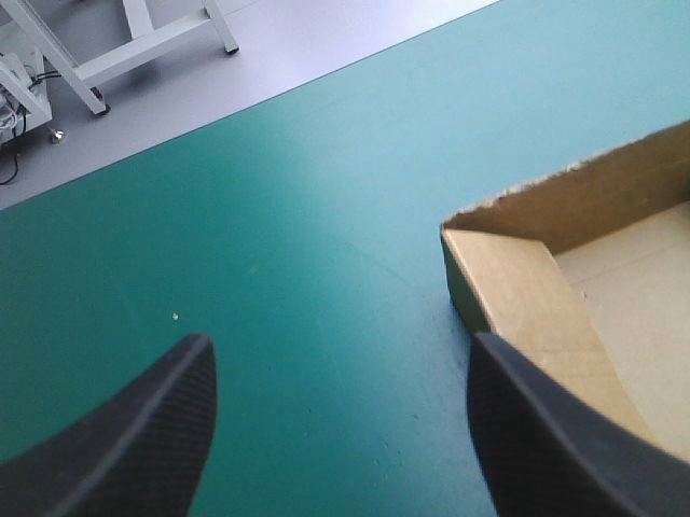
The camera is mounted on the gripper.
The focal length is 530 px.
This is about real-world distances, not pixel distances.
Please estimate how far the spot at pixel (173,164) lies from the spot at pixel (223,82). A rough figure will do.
I'd say 1505 millimetres.
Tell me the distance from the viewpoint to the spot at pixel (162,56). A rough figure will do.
Around 2243 millimetres.
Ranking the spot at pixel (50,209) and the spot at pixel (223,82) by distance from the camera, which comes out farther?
It would be the spot at pixel (223,82).
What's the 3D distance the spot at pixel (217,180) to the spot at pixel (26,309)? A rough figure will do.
Straight line: 238 millimetres.
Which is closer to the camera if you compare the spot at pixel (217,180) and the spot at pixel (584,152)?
Pretty sure it's the spot at pixel (584,152).
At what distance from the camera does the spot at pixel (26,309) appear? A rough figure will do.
That's 563 millimetres.
